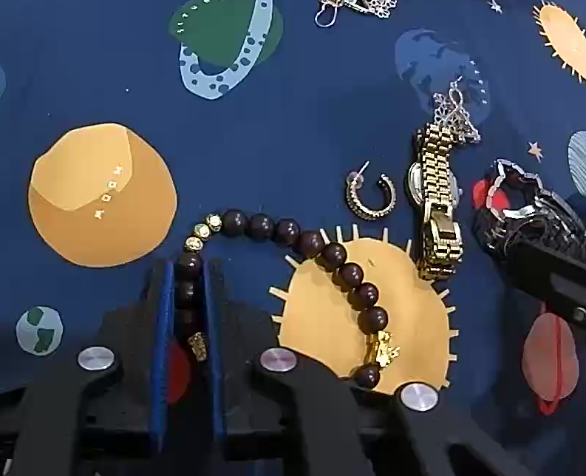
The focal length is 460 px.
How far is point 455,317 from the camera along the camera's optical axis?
14.9 cm

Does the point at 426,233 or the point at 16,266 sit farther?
the point at 426,233

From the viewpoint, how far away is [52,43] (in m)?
0.14

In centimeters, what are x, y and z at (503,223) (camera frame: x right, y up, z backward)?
(7.7, 0.2, -15.3)

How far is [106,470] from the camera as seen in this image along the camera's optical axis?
10.3cm

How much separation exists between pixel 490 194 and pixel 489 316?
1.78 inches

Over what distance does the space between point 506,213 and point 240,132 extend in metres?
0.10

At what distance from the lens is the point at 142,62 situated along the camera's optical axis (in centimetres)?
14.8

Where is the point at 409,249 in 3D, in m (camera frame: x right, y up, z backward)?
(0.040, -0.005, -0.153)

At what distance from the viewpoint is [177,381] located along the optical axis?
0.12 meters

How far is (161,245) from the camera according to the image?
129 mm

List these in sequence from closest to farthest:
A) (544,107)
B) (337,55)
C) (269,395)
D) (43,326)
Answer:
(269,395) < (43,326) < (337,55) < (544,107)

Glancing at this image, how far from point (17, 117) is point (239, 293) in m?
0.09

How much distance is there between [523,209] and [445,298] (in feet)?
0.14

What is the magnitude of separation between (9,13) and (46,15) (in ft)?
0.06

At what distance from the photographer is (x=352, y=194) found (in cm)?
15.1

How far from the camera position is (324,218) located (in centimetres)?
14.7

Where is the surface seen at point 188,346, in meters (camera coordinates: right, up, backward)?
(-0.027, -0.030, -0.121)

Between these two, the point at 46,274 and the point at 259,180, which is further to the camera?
the point at 259,180

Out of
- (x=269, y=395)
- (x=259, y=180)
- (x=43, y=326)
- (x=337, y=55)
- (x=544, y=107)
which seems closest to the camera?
(x=269, y=395)

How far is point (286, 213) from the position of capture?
144mm

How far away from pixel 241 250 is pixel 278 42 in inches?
3.45

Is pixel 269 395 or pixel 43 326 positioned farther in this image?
pixel 43 326
